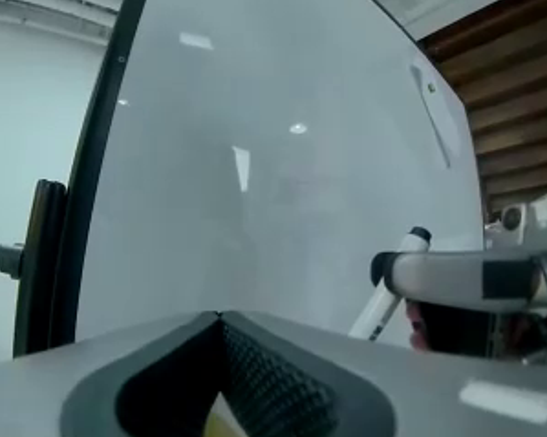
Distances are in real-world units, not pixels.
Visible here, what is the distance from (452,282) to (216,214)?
7.08 inches

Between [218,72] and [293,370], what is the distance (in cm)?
26.1

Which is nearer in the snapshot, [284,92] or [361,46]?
[284,92]

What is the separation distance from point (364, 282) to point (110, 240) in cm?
33.0

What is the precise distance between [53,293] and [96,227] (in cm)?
5.5

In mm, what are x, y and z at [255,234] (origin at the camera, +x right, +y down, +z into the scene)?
(-17, 16, 270)

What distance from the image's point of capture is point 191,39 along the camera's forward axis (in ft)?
0.74

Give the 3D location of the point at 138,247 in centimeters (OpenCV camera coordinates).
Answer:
(-10.1, 2.5, 19.4)

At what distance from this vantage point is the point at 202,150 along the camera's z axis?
0.23 m

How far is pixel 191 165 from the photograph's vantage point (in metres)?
0.23

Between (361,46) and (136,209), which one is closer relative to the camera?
(136,209)

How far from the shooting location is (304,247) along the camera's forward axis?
1.032 ft

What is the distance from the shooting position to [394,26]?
600mm

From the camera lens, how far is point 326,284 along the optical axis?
13.29 inches

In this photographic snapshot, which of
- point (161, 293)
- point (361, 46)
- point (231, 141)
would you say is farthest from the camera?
point (361, 46)

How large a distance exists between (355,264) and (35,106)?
2238 mm

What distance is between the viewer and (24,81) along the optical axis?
132.4 cm

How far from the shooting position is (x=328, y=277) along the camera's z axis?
0.34 meters

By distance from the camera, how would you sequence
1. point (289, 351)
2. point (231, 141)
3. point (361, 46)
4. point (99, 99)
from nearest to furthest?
point (289, 351) → point (99, 99) → point (231, 141) → point (361, 46)

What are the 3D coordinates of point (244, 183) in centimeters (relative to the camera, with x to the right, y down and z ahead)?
(-2.7, -3.3, 26.3)

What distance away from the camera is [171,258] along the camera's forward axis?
0.21 meters

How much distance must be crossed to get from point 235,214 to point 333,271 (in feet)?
0.52
